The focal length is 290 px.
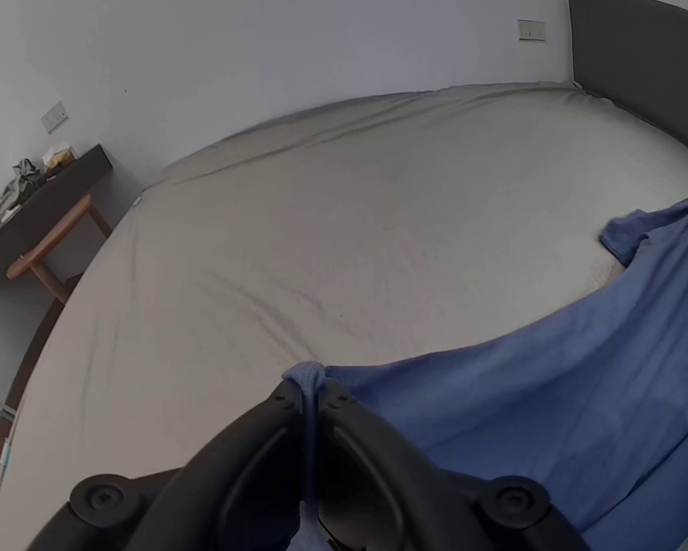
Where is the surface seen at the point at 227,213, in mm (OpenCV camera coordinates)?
(-252, -134, 580)

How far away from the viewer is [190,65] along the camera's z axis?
78.0cm

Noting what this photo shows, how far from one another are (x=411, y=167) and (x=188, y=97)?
92.2cm

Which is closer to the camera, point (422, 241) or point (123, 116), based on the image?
point (422, 241)

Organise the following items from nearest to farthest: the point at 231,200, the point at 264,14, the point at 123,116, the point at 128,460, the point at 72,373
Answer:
the point at 128,460 < the point at 72,373 < the point at 231,200 < the point at 264,14 < the point at 123,116

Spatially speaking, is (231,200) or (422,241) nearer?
(422,241)

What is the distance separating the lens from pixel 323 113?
3.065 ft

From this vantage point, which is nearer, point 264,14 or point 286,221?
point 286,221

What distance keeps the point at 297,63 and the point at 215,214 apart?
0.709 metres

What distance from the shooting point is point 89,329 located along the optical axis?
408 millimetres

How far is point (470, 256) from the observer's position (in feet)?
1.203

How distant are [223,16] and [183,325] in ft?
3.439

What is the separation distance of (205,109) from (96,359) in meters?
0.991

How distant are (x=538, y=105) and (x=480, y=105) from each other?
0.753 ft

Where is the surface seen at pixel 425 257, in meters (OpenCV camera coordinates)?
(0.111, -0.024, 0.382)

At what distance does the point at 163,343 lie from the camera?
0.360 meters

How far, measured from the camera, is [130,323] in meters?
0.400

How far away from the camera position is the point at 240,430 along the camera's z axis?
71mm

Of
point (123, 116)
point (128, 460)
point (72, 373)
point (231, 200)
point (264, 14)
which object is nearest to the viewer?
point (128, 460)

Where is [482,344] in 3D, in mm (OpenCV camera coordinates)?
(143, 72, 273)

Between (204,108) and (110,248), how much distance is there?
26.23 inches

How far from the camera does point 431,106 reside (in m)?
0.820

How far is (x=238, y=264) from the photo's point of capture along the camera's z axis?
0.449 meters
